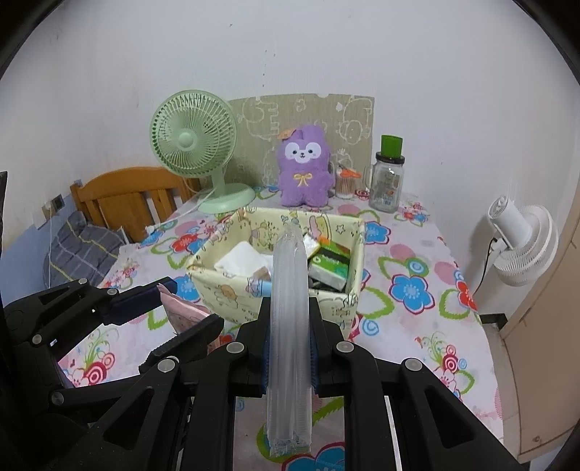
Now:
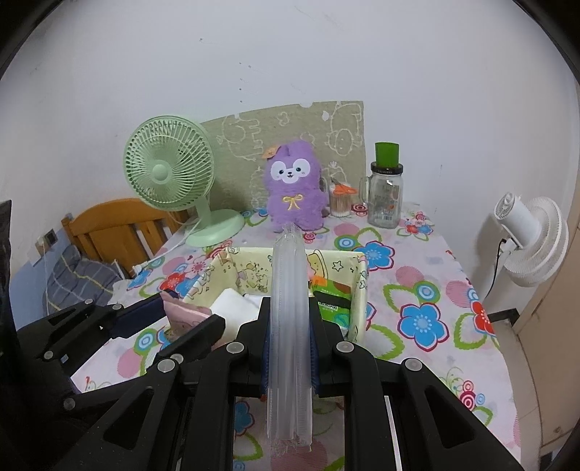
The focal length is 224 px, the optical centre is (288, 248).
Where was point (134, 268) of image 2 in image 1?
[147, 229]
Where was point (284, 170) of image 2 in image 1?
[297, 150]
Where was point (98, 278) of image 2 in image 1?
[103, 242]
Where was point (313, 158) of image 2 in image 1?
[324, 143]
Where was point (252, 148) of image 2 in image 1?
[269, 128]
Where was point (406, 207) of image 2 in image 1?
[405, 197]
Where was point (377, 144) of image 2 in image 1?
[383, 136]
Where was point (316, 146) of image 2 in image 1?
[328, 133]
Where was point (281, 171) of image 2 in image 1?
[294, 151]
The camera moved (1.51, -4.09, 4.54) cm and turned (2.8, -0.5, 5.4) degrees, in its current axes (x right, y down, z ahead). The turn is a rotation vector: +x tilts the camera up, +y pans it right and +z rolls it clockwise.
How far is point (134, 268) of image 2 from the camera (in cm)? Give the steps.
In image 1: (147, 229)
Lens distortion: too large to triangulate
Estimated depth ≈ 44.9 cm
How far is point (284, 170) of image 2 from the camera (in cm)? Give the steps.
In image 1: (297, 150)
Lens distortion: too large to triangulate
Estimated depth ≈ 48.0 cm
